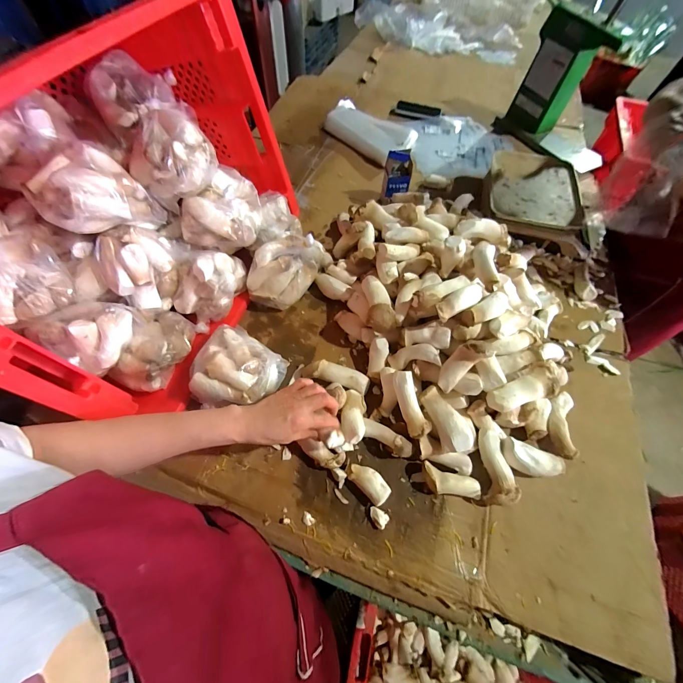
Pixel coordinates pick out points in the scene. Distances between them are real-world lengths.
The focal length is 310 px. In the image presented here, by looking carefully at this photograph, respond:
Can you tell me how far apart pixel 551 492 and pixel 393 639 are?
0.776 meters

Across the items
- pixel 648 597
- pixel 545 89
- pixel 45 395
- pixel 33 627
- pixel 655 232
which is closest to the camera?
pixel 33 627

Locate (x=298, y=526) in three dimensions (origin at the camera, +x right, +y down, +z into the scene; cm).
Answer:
(-6.6, 28.4, 47.6)

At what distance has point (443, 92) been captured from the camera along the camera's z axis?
4.187ft

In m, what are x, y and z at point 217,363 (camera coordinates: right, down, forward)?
(-0.205, 0.036, 0.511)

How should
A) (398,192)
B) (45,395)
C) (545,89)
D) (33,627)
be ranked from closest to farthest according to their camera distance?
(33,627) < (45,395) < (398,192) < (545,89)

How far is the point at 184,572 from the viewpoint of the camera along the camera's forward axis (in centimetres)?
25.6

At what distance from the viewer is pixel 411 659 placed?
899 millimetres

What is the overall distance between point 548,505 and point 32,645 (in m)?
0.615

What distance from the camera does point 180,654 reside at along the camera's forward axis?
0.209 metres

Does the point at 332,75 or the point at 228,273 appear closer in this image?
the point at 228,273

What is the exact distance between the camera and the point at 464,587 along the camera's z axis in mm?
437

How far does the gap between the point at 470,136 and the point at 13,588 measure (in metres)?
1.364

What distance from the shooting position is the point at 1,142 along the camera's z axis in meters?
0.457

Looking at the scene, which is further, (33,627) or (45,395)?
(45,395)

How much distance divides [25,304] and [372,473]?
575mm

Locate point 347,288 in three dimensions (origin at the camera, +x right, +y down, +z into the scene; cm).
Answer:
(1.3, -11.5, 66.7)

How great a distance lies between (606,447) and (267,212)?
764mm

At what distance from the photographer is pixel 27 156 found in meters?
0.486

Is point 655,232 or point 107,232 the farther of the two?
point 655,232

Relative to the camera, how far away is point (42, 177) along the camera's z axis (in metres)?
0.443

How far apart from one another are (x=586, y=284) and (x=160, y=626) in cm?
89.6

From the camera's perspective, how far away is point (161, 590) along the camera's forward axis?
0.761 ft
